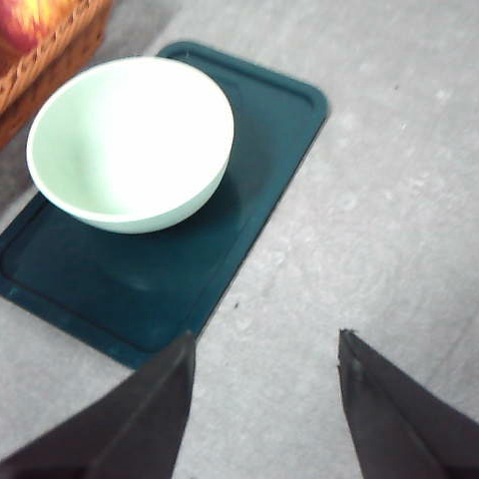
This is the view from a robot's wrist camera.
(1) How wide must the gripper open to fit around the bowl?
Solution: 12.9 cm.
